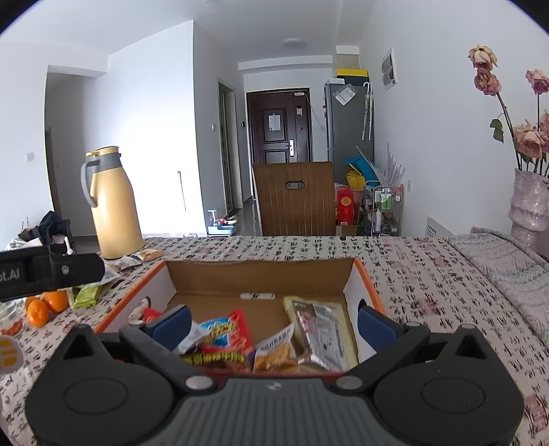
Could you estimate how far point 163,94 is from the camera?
2.34 metres

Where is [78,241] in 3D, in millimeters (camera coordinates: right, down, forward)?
(-3232, -114, 3260)

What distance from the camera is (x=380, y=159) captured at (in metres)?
2.52

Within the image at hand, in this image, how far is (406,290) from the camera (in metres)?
0.41

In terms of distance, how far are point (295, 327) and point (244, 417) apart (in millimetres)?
273

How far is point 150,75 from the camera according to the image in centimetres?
225.4

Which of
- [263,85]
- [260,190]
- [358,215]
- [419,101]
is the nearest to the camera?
[260,190]

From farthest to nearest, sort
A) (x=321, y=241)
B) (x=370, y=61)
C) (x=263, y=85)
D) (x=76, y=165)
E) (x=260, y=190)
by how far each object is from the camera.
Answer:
(x=263, y=85), (x=76, y=165), (x=370, y=61), (x=260, y=190), (x=321, y=241)

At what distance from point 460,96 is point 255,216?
10.424 ft

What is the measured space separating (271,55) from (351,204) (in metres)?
3.40

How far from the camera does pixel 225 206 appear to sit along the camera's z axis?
357.8 centimetres

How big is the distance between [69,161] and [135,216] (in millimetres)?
3696

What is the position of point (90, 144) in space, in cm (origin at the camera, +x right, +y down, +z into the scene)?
(-258.7, -144.3, 266.3)

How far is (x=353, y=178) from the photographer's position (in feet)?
8.19

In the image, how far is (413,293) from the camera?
399mm

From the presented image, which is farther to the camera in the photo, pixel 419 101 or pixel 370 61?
pixel 370 61

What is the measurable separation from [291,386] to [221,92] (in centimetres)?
403.7

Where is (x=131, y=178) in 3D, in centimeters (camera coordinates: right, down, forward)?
(-181.0, -87.1, 277.3)

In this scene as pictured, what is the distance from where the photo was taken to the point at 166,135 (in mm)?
2522

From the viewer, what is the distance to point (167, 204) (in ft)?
9.29

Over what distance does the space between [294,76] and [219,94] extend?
1.73 meters

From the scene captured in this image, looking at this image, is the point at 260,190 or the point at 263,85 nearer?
the point at 260,190
